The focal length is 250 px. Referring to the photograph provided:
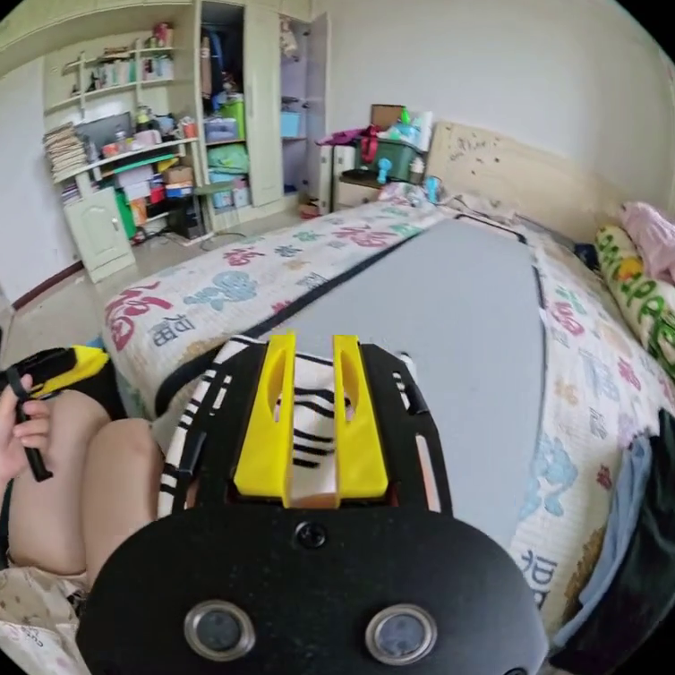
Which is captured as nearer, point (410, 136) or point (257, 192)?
point (410, 136)

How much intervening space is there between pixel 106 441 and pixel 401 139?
127.54 inches

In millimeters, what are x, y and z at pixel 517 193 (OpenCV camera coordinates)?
(1958, -1518, 2057)

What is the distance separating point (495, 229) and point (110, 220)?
3.668 metres

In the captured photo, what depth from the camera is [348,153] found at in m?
2.534

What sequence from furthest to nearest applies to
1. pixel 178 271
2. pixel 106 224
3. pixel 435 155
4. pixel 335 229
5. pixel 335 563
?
1. pixel 435 155
2. pixel 106 224
3. pixel 335 229
4. pixel 178 271
5. pixel 335 563

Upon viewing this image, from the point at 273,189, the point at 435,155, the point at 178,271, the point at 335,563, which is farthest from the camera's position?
the point at 273,189

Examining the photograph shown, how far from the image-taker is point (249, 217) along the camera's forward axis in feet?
10.315

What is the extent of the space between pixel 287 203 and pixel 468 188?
8.329 feet

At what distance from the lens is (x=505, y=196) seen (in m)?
2.147

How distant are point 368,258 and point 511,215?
2.088 m

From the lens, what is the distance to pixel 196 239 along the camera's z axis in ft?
8.452

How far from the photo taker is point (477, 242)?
1.246m

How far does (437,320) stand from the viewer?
0.630 meters

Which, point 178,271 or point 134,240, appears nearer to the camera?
point 178,271

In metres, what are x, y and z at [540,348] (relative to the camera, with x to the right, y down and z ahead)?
(0.571, 0.029, 0.581)

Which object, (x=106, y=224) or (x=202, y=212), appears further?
(x=202, y=212)

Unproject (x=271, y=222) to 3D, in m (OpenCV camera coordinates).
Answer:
(-0.855, -1.537, 3.077)

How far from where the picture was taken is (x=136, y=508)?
0.816 ft

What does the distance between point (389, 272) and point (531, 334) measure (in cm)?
48.9

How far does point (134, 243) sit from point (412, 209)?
3321 mm

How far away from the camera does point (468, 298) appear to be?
73.2 cm

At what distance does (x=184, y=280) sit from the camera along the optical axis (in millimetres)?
723
